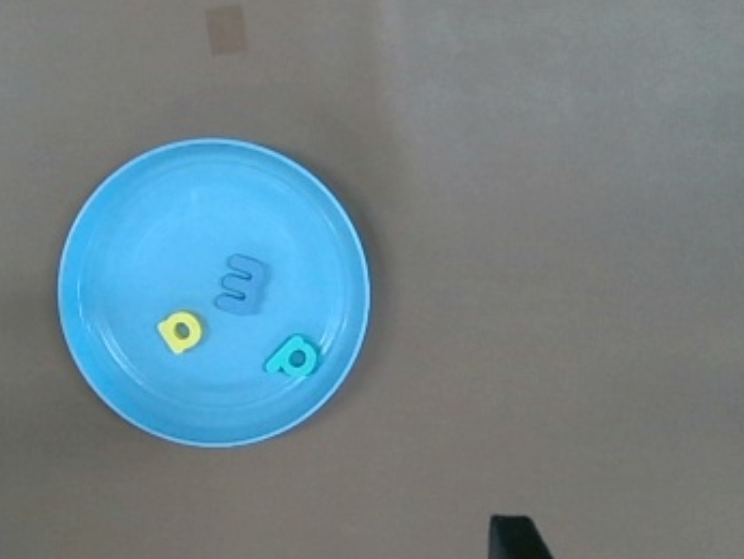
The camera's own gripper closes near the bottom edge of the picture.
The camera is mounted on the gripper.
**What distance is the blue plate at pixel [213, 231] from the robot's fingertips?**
approx. 38.5 centimeters

